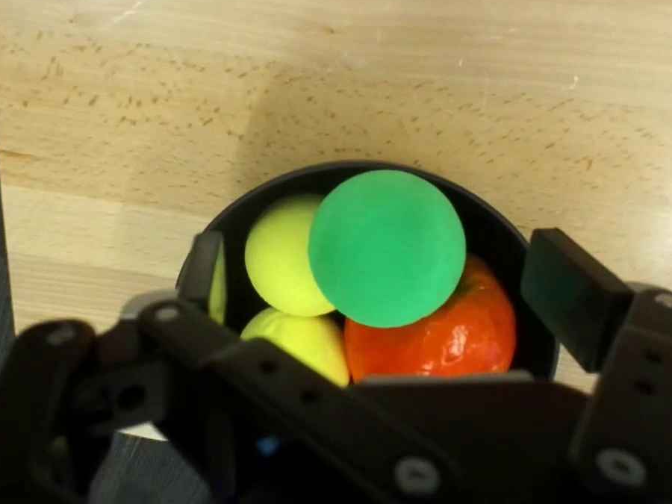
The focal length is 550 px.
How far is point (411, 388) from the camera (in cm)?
9.1
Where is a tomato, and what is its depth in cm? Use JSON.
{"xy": [458, 342], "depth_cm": 21.8}
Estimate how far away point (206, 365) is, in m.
0.092
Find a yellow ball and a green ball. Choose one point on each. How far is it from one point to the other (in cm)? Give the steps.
Yellow ball: at (275, 252), depth: about 23.4 cm
Green ball: at (387, 237), depth: about 19.0 cm
Gap across the image: about 4.1 cm
Depth gap = 23.4 - 19.0 = 4.4 cm
Total distance = sqrt(gap across the image^2 + depth gap^2) = sqrt(4.1^2 + 4.4^2) = 6.0 cm
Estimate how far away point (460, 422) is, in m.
0.084
